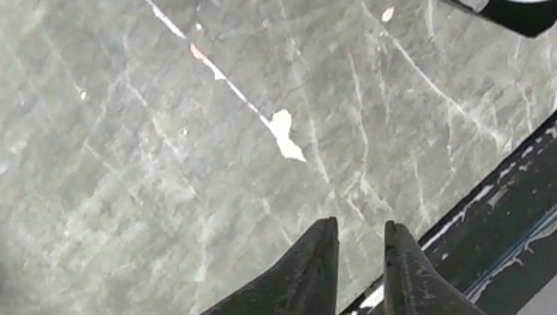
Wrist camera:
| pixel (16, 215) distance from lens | 11.9 inches |
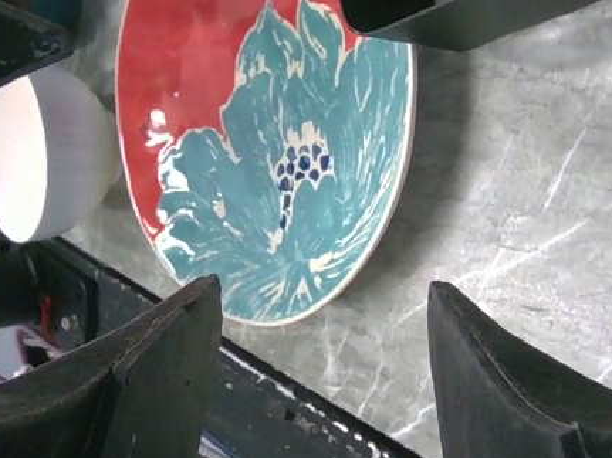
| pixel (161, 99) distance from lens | 14.0 inches |
